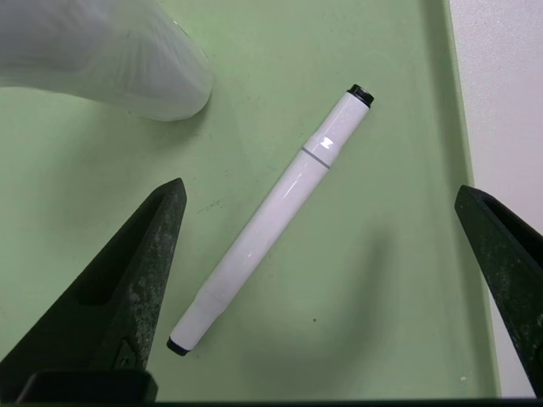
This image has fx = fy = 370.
What's the camera's distance to the spot at pixel 174,44?
A: 12.1 centimeters
B: 1.2 centimeters
C: 5.6 centimeters
D: 2.5 centimeters
A
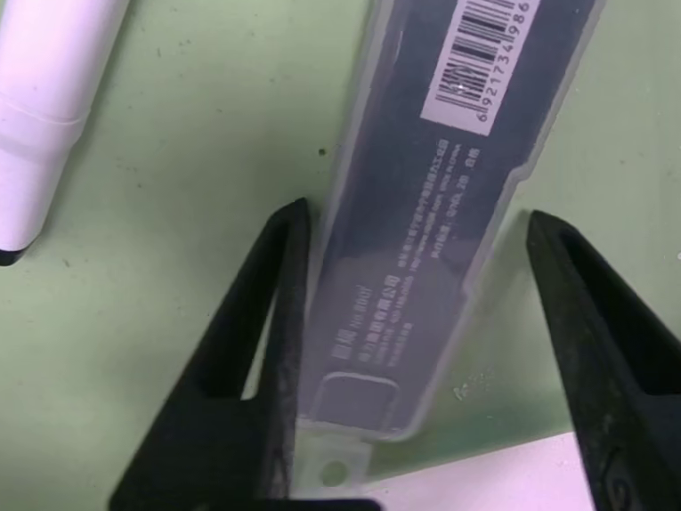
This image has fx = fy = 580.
What's the camera's distance to the spot at pixel 191,263?
A: 13.7 centimeters
B: 9.5 centimeters
A
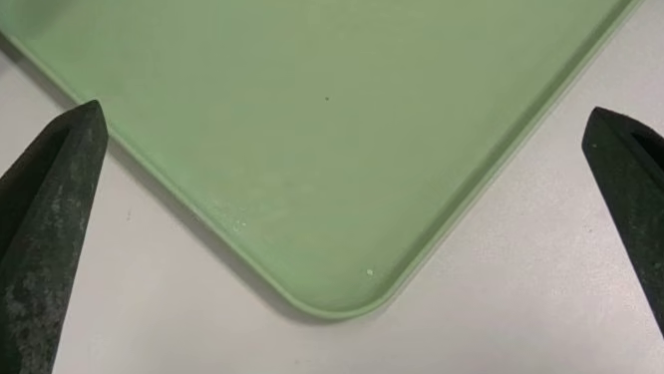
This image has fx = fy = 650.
What's the camera's distance to the spot at pixel 175,18?
A: 33.7 centimeters
B: 19.4 centimeters
A
